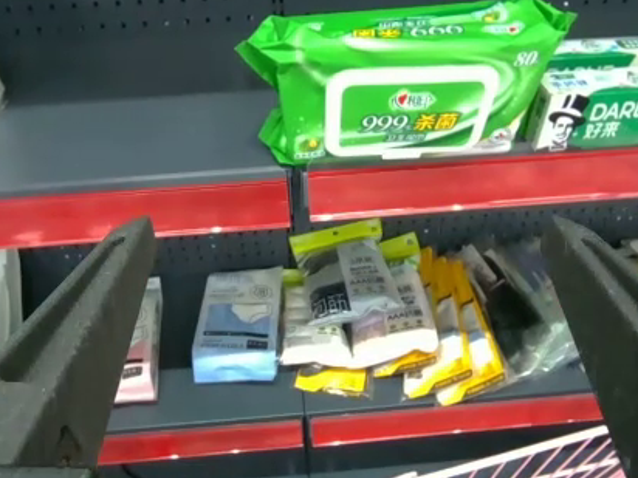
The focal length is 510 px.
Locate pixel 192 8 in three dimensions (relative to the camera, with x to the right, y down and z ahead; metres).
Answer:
(-0.147, -0.268, 0.588)

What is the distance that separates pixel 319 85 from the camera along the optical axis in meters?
0.327

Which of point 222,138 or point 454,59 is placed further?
point 222,138

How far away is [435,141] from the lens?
1.190ft

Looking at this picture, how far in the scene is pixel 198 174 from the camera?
382 millimetres

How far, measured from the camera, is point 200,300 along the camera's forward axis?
0.802 meters

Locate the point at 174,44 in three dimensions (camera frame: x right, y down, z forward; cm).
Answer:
(-16.2, -21.8, 56.5)

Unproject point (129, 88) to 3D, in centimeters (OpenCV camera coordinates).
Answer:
(-18.4, -14.5, 48.7)

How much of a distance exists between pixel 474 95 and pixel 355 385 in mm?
467

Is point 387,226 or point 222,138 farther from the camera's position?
point 387,226

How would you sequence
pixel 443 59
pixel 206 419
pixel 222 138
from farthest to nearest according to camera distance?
1. pixel 206 419
2. pixel 222 138
3. pixel 443 59

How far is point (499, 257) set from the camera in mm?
810

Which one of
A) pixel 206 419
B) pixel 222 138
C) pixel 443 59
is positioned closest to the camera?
pixel 443 59

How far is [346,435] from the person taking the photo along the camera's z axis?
26.66 inches

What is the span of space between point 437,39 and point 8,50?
0.503 meters

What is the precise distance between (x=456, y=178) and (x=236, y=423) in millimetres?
465

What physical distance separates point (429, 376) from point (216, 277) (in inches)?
13.93

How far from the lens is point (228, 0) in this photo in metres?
0.588

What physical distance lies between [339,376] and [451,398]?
15.0 centimetres

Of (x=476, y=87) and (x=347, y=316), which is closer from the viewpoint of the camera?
(x=476, y=87)

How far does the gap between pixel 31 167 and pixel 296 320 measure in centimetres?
43.0

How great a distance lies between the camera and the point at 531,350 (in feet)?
2.259

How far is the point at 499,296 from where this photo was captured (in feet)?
2.464
